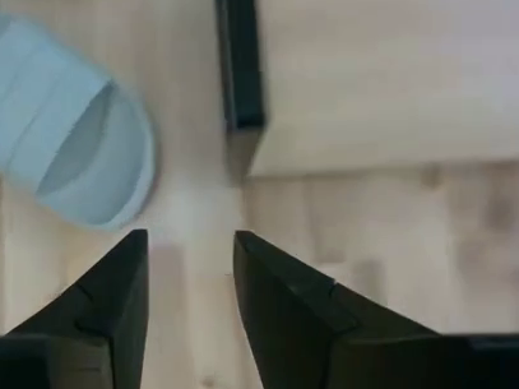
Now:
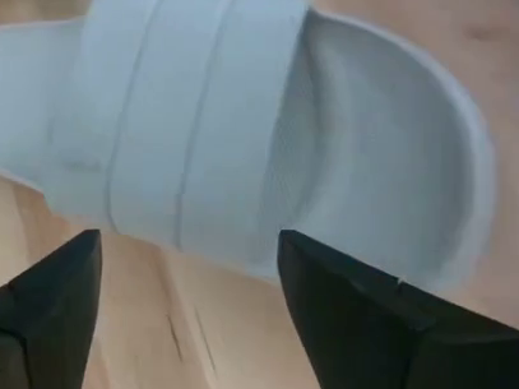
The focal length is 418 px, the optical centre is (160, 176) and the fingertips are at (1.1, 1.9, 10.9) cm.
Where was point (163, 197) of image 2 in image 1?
[4, 152]
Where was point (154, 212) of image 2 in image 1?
out of view
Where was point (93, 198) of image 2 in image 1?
out of view
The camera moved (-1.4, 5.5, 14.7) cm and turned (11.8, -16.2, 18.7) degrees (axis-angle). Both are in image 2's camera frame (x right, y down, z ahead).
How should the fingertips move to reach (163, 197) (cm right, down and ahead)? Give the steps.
Same point in image 1: (4, 152)
Lens distortion: small
Corrected for the turn = (4, 152) rotated by (-11.8, 16.2, -18.7) degrees = (140, 267)
Parallax in y = 267 - 197 = 70 px
Pixels from centre = 267 - 176 = 91 px
Depth = (focal length * move down - pixels from centre * move ahead) / parallax = (418 * 5.5 - 91 * 14.7) / 70 = (2299 - 1337.7) / 70 = 961.3 / 70 = 13.7 cm
Right of the camera = (x - centre x) * depth / focal length = (163 - 160) * 13.7 / 418 = 0.1 cm
Down from the camera = (y - centre y) * depth / focal length = (197 - 176) * 13.7 / 418 = 0.7 cm
Offset = (right, down, depth) - fingertips = (0.1, 0.7, 13.7) - (1.1, 1.9, 10.9) = (-1.0, -1.2, 2.8) cm
Between the fingers? no
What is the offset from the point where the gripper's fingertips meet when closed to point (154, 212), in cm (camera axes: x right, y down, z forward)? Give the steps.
Same point in image 1: out of view, so can't triangulate
Depth by eye: about 13.5 cm
Right of the camera = (x - centre x) * depth / focal length = (154 - 160) * 13.5 / 418 = -0.2 cm
Down from the camera = (y - centre y) * depth / focal length = (212 - 176) * 13.5 / 418 = 1.2 cm
Offset = (right, down, depth) - fingertips = (-0.2, 1.2, 13.5) - (1.1, 1.9, 10.9) = (-1.3, -0.7, 2.6) cm
Between the fingers? no
